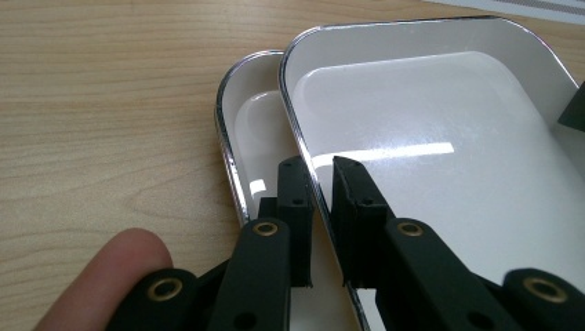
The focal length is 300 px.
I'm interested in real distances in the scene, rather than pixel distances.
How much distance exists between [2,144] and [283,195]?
0.10 meters

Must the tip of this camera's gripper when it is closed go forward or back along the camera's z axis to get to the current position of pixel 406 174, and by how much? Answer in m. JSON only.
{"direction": "forward", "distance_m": 0.030}

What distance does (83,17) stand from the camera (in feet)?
0.44

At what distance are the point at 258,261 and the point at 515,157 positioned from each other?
167mm

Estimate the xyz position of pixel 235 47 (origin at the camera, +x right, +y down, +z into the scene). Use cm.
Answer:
(-2.9, -6.1, 15.3)

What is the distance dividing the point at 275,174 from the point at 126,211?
56 millimetres

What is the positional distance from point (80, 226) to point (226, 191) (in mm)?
51

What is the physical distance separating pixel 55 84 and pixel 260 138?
0.08 metres

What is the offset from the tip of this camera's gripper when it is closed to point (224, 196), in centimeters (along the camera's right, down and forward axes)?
(-3.7, 0.5, 0.7)

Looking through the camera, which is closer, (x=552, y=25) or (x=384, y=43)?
(x=384, y=43)

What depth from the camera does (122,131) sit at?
119 millimetres

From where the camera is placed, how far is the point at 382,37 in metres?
0.15

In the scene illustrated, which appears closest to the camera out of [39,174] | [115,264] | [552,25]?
[115,264]

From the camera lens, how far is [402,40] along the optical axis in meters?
0.16

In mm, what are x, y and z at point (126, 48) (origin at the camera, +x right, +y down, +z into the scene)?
(-75, -53, 134)

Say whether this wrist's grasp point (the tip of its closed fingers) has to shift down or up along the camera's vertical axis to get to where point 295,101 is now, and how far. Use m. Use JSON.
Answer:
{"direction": "up", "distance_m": 0.037}

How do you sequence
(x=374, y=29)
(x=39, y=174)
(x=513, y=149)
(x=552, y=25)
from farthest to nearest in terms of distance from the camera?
(x=552, y=25) > (x=513, y=149) > (x=374, y=29) > (x=39, y=174)

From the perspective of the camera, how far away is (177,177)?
0.388 ft

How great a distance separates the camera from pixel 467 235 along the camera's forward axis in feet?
0.44

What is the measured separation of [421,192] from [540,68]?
106 millimetres

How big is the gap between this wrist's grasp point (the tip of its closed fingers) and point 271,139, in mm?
31

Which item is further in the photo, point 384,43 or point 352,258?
point 384,43

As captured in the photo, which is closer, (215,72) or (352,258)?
(352,258)

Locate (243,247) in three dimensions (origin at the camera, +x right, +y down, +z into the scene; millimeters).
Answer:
(-11, 18, 65)

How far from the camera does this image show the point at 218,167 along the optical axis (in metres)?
0.12

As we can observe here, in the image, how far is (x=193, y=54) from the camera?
0.14 metres

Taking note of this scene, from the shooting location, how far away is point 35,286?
9.2cm
